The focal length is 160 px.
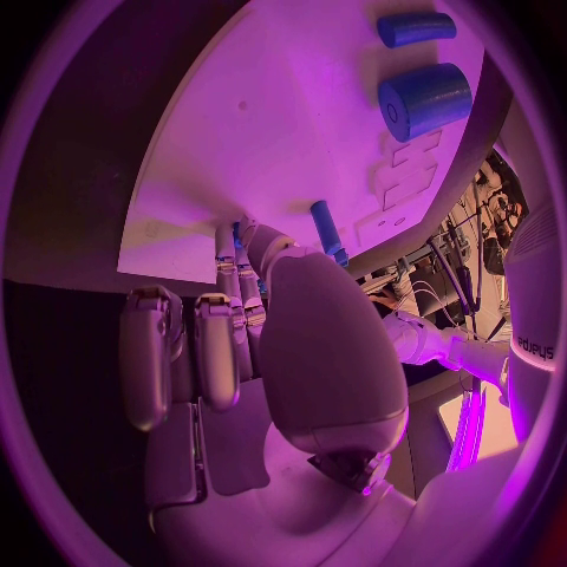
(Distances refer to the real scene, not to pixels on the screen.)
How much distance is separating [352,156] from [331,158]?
0.020 m

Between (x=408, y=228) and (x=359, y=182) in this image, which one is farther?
(x=408, y=228)

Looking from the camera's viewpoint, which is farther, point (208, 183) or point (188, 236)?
point (188, 236)

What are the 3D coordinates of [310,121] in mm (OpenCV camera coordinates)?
(19, -81, 79)

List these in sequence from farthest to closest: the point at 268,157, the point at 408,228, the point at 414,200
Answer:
the point at 408,228, the point at 414,200, the point at 268,157

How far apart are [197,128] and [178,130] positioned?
11mm

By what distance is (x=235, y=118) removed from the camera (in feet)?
0.223

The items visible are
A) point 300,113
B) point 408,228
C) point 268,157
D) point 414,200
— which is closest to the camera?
point 300,113

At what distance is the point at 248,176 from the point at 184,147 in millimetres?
48

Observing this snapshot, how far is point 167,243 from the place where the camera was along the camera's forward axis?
138 millimetres

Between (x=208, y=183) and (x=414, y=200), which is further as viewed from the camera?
(x=414, y=200)

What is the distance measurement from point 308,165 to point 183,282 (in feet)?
0.744

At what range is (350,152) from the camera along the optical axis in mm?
104

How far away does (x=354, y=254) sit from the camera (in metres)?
0.330

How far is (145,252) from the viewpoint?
5.33 inches

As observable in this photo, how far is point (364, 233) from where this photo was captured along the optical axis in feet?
0.778

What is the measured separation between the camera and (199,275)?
0.220m

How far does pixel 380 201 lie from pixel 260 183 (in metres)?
0.130

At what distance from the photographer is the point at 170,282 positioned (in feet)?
0.704

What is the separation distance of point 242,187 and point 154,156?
0.066m

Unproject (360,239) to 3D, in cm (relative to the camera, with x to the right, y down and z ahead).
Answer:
(14.4, -6.1, 25.5)

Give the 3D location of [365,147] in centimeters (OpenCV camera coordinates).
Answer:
(7.1, -8.9, 10.0)

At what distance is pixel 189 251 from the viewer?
0.531ft
